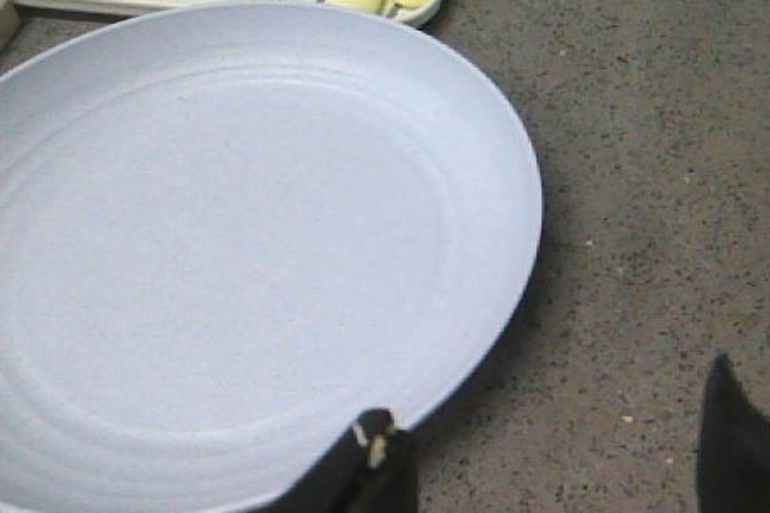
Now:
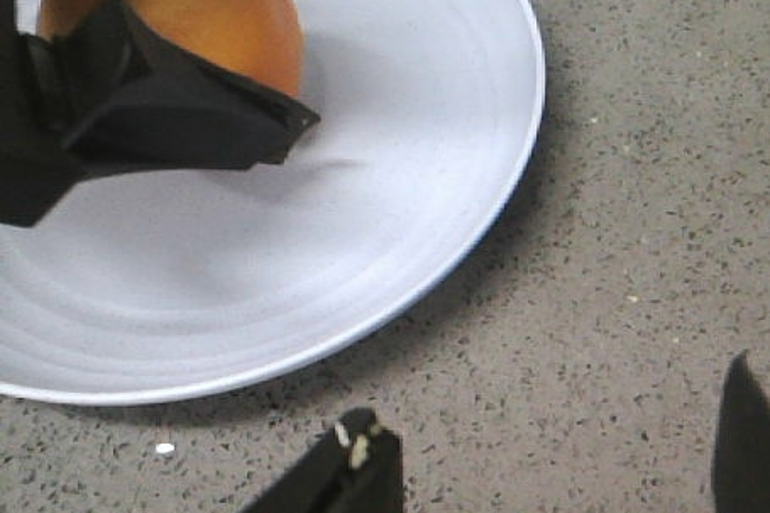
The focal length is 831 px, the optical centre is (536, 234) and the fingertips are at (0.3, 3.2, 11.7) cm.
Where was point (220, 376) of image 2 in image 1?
[227, 501]
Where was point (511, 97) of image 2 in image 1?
[511, 221]
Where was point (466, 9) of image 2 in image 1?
[468, 138]
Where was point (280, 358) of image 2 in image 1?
[284, 482]
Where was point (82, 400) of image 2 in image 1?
out of view
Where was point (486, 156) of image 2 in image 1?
[488, 279]
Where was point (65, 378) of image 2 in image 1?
[76, 501]
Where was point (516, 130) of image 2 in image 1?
[515, 255]
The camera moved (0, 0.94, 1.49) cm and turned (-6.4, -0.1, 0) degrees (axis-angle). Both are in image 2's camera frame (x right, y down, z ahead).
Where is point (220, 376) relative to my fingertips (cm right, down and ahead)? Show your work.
Match in image 1: (227, 501)
Lens distortion: small, but there's too little parallax to triangulate reliably
Depth ~ 22.3 cm
Right of the camera = (x - centre x) * depth / focal length = (220 - 536) * 22.3 / 831 = -8.5 cm
Down from the camera = (y - centre y) * depth / focal length = (376 - 234) * 22.3 / 831 = 3.8 cm
Offset = (right, down, depth) - fingertips = (-8.5, 3.8, 22.3) - (0.3, 3.2, 11.7) = (-8.8, 0.6, 10.6) cm
If I closed now, would that point be between the fingertips? no
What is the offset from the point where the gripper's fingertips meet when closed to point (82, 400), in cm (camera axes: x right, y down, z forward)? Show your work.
Match in image 1: out of view, so can't triangulate
Depth ~ 21.0 cm
Right of the camera ~ -11.3 cm
Down from the camera ~ 4.1 cm
Offset = (right, down, depth) - fingertips = (-11.3, 4.1, 21.0) - (0.3, 3.2, 11.7) = (-11.6, 0.9, 9.3) cm
If I closed now, would that point be between the fingertips? no
